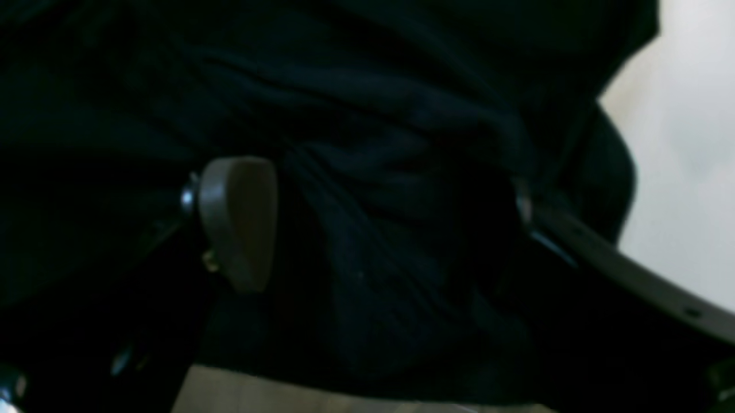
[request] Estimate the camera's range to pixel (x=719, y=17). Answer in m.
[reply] 0.139
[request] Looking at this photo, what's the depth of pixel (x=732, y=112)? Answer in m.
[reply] 0.143
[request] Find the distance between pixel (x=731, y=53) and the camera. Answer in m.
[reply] 0.141
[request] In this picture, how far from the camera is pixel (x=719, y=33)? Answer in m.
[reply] 0.140
